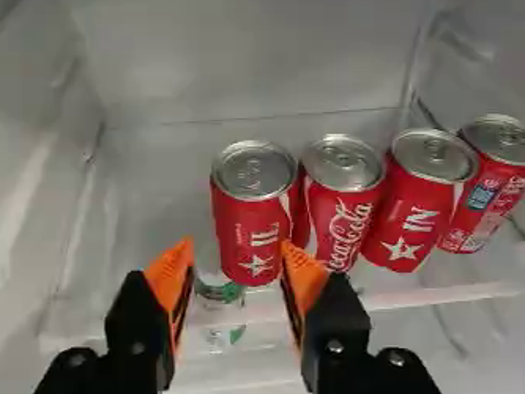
- the depth at the outer can at (514, 150)?
- 245 millimeters
- the depth at the red soda can at (251, 170)?
- 236 millimeters
- How wide does the red soda can at (251, 170) measure?
- 49 millimeters
